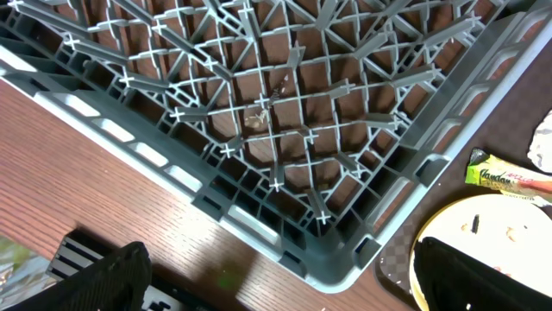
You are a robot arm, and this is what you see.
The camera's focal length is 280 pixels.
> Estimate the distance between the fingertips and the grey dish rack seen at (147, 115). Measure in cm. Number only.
29.1
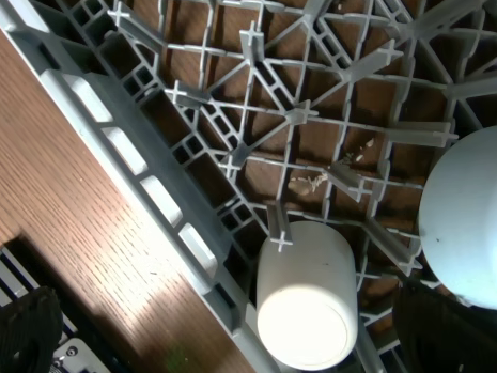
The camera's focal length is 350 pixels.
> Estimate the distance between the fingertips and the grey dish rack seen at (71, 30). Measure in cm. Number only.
26.2
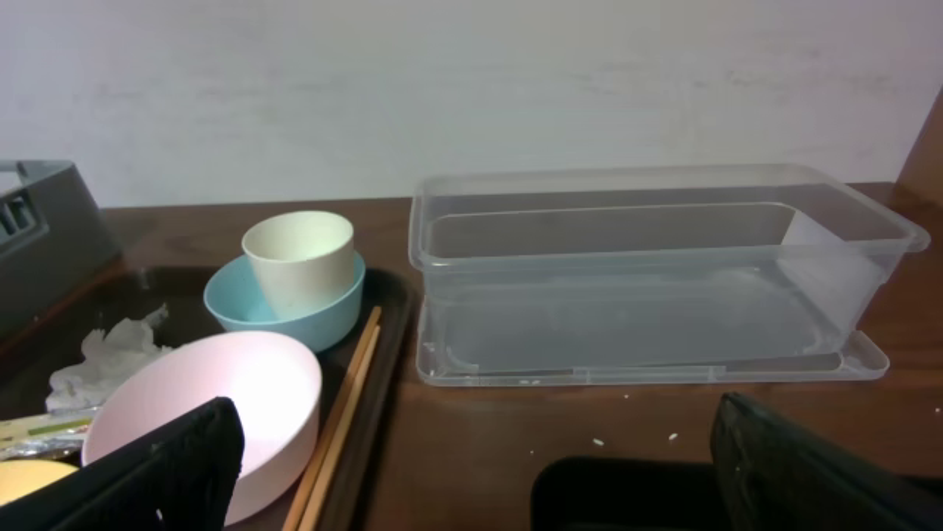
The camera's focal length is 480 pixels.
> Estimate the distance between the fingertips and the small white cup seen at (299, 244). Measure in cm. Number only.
30.8
